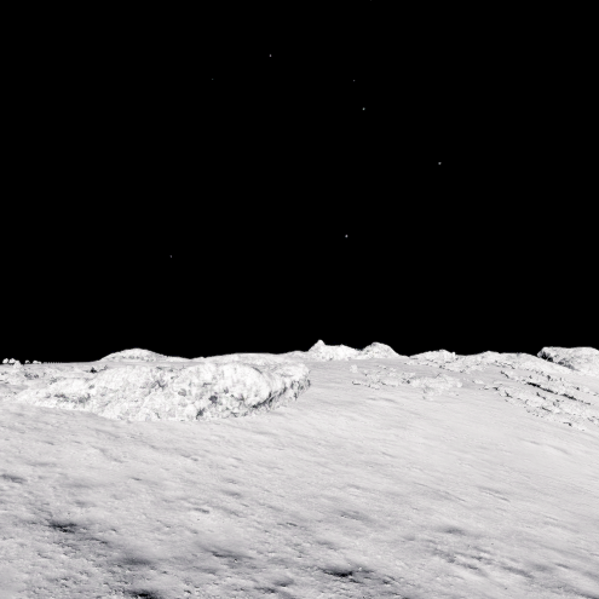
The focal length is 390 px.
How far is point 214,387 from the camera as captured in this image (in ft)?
59.4

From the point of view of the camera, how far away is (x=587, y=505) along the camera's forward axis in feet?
46.4

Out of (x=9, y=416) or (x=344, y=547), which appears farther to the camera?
(x=9, y=416)

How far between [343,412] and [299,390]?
10.3 feet

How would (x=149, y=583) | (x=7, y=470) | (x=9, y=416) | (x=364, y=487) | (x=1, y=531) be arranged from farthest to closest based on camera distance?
(x=9, y=416), (x=364, y=487), (x=7, y=470), (x=1, y=531), (x=149, y=583)

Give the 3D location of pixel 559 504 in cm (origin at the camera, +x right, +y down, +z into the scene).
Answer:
(931, 739, 1383)

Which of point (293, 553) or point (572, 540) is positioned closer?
point (293, 553)

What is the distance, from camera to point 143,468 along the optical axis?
38.9ft

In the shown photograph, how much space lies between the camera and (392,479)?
541 inches

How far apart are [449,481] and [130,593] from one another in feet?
39.2

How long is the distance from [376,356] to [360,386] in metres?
18.1

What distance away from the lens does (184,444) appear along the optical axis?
1467 centimetres

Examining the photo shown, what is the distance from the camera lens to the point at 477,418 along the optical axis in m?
23.2

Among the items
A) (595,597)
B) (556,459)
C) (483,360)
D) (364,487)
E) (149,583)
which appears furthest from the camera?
(483,360)

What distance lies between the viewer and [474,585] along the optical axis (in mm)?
8011

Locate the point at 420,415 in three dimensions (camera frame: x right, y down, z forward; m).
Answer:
(6.98, 6.83, 22.31)

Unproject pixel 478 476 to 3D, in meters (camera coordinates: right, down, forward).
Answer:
(7.05, 7.04, 15.23)

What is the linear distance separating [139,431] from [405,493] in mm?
10353

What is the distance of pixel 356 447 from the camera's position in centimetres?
1671

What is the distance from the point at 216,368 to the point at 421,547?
11.8 m

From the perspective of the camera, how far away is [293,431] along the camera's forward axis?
1772cm

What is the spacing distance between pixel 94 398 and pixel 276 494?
35.2ft

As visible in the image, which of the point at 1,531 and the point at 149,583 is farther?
the point at 1,531
